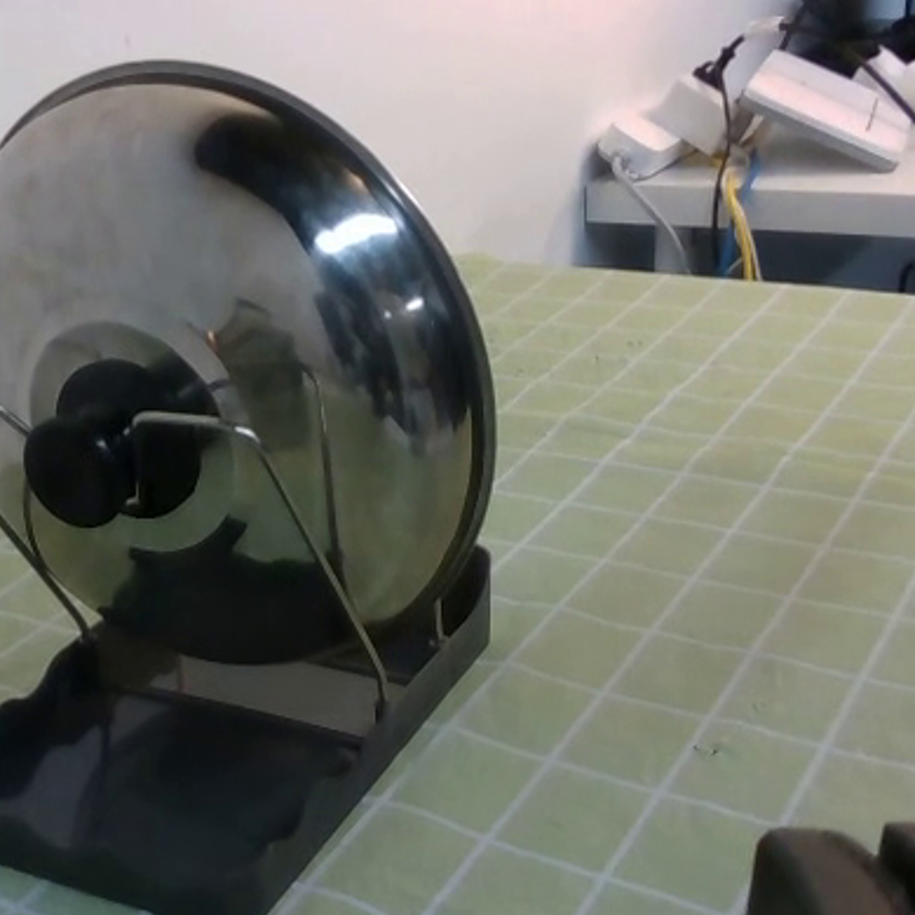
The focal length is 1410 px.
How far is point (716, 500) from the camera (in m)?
0.680
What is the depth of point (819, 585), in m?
0.598
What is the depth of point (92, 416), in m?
0.443
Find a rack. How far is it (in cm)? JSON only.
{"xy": [144, 780], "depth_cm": 51.3}
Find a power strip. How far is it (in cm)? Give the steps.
Position in the image: (775, 99)
Opposite edges: (756, 72), (905, 145)
Size in pixels = √((905 - 756)² + (145 - 72)²) = 166 px
Actual size ≈ 14.6 cm
Distance = focal length · actual size / size in pixels = 1410 · 14.6 / 166 = 124.0 cm
